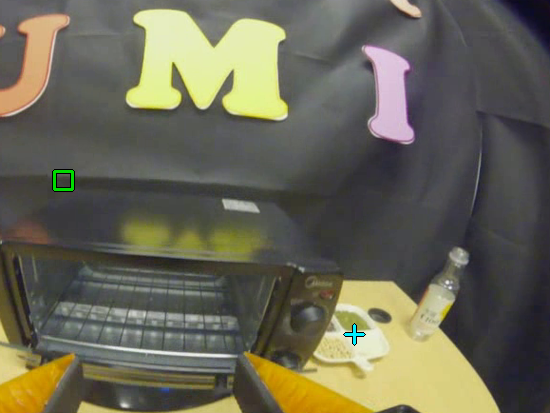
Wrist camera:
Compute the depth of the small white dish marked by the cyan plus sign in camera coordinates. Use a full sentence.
The small white dish marked by the cyan plus sign sits about 0.447 m away.
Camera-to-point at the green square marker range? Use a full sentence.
The point at the green square marker sits about 0.529 m away.
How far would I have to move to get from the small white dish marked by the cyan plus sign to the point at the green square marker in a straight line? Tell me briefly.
Looks like 0.656 m.
